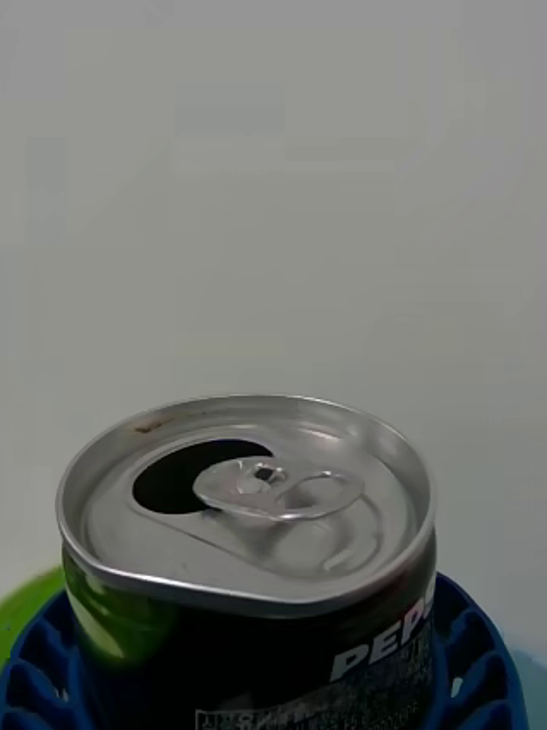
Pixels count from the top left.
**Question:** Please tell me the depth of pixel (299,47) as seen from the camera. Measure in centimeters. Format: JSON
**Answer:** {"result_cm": 33}

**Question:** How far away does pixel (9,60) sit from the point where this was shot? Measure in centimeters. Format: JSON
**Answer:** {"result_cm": 51}

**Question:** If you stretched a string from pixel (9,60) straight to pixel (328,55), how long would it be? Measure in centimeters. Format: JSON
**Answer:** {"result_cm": 31}

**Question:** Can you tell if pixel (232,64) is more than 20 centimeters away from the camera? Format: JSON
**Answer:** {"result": true}

